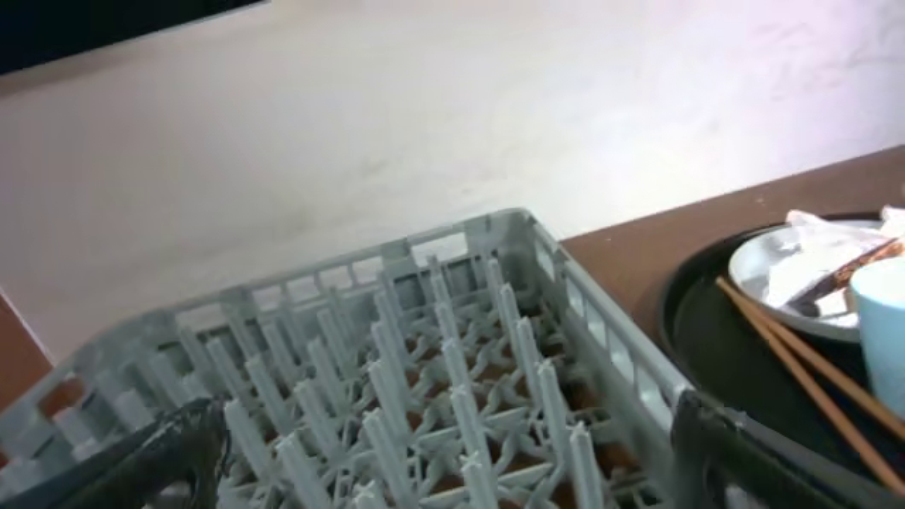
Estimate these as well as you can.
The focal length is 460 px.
Q: my fingertips and the black tray at (717, 351): how far apart (inches)? Roughly is fine. Leave out the unit.
A: 14
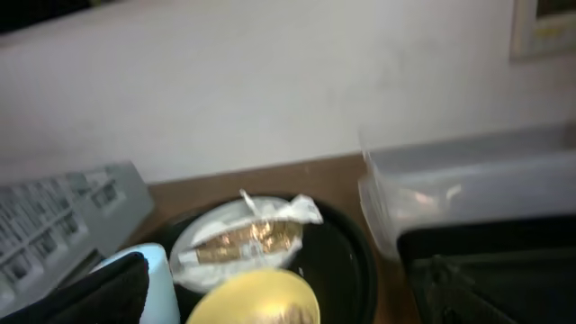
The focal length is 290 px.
Q: my fingertips and the light-blue cup at (155, 307): how far apart (inches)? Roughly is fine. Leave out the unit.
A: 9
